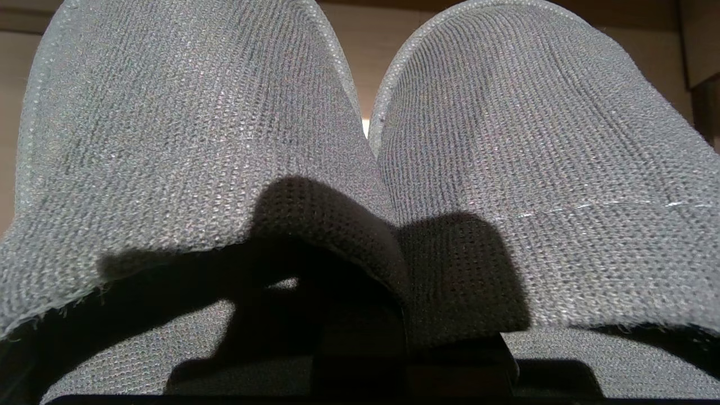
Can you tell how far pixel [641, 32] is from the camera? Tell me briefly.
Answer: From the viewpoint of this photo, pixel [641, 32] is 74.0 centimetres away.
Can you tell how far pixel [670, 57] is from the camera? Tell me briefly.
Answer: From the viewpoint of this photo, pixel [670, 57] is 72.9 centimetres away.
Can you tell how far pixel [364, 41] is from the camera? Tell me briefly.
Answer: From the viewpoint of this photo, pixel [364, 41] is 74.1 centimetres away.
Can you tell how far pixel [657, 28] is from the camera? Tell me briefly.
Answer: From the viewpoint of this photo, pixel [657, 28] is 74.2 centimetres away.
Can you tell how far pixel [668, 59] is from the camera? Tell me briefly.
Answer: From the viewpoint of this photo, pixel [668, 59] is 72.9 centimetres away.
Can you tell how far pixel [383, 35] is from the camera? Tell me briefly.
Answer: From the viewpoint of this photo, pixel [383, 35] is 74.3 centimetres away.
